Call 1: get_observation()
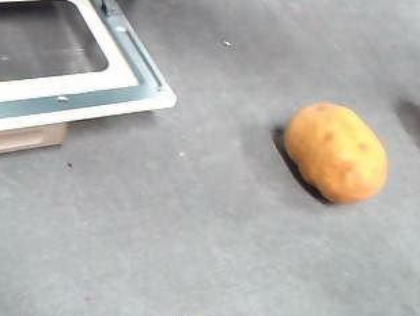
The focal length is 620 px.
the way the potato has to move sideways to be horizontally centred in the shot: left.
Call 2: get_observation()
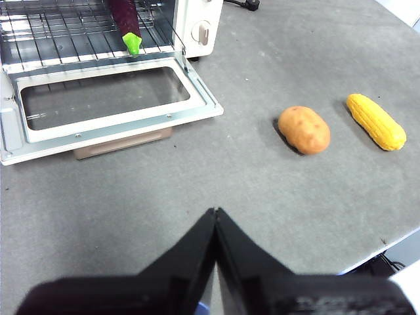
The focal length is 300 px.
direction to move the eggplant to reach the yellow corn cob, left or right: right
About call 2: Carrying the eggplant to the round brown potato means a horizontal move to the right in the frame.
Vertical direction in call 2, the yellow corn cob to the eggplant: up.
